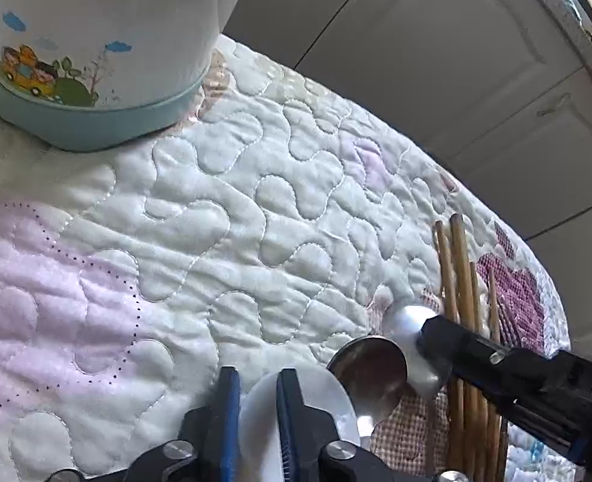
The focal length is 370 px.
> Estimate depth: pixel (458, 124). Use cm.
81.1 centimetres
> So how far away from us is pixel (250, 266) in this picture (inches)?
5.7 inches
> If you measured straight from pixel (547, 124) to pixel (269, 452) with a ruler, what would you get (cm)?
96.4 centimetres
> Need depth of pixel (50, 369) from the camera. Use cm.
9.0 centimetres
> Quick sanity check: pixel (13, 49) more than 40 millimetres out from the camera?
yep
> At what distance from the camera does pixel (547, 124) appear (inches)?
28.7 inches
